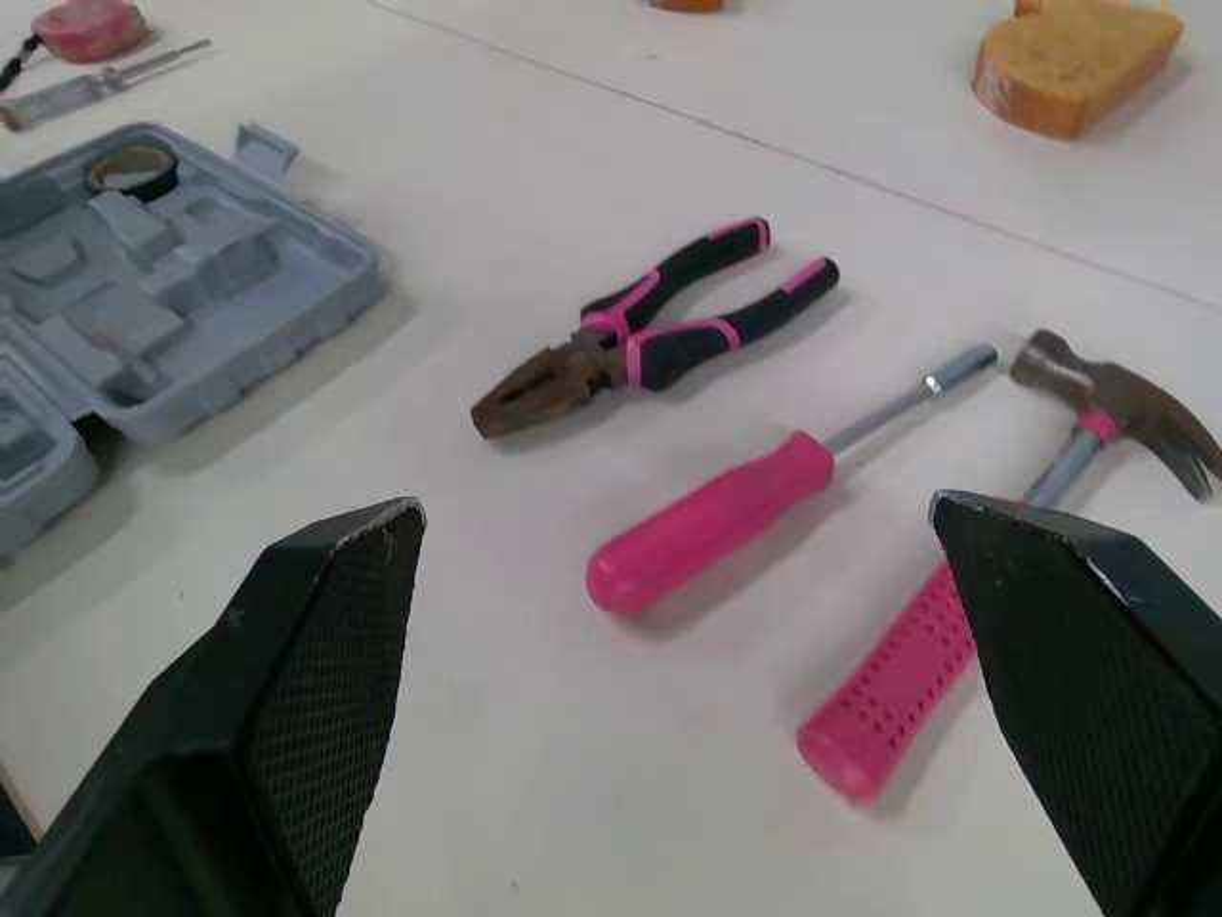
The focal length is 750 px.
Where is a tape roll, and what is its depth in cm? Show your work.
Pixel: (142, 170)
Endpoints: (89, 188), (178, 162)
Size in pixels = sqrt((178 - 89)^2 + (188 - 162)^2) = 93 px
Real size: about 4.3 cm
Depth = focal length * real size / size in pixels = 750 * 4.3 / 93 = 34.7 cm
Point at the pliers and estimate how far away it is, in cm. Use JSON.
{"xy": [608, 352], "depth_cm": 27.2}
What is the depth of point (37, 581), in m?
0.23
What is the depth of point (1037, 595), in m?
0.08
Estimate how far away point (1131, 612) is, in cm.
6.5
